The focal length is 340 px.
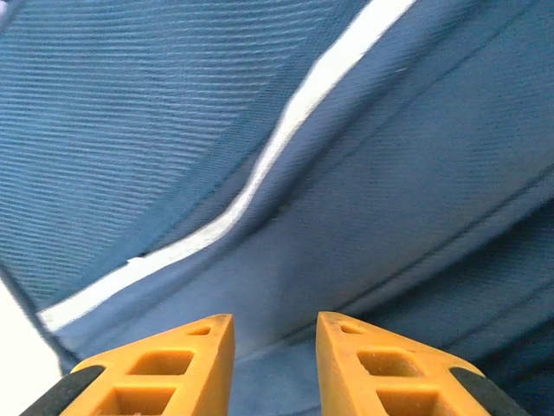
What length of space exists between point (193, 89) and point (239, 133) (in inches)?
0.79

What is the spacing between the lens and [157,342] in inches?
2.90

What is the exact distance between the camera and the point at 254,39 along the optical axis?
0.10 m

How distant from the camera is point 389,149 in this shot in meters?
0.09

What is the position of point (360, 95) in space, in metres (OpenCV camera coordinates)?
(0.022, -0.028, 0.088)

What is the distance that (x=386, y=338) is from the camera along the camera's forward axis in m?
0.07

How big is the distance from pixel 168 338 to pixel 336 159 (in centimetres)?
6.4

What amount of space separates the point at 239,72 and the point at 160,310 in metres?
0.09

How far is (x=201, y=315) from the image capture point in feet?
0.39

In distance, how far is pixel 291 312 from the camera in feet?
0.36

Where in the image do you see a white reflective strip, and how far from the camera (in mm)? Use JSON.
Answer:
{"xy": [273, 147], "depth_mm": 95}

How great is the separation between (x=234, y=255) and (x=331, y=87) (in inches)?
2.31

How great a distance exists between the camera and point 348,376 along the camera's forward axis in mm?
62

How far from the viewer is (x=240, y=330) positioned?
0.12 m

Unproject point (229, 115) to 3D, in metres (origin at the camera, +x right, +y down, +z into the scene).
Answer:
(-0.013, -0.026, 0.100)
